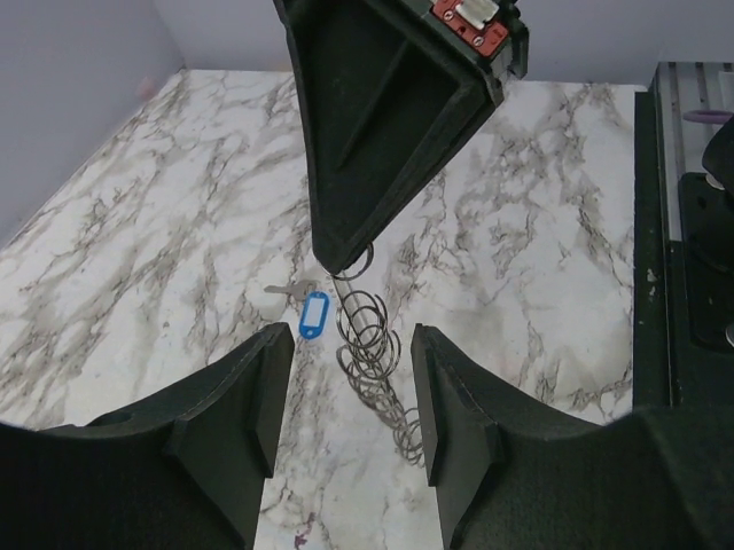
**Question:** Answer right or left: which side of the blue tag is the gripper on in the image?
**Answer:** right

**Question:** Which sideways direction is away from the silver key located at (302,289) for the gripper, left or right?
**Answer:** right

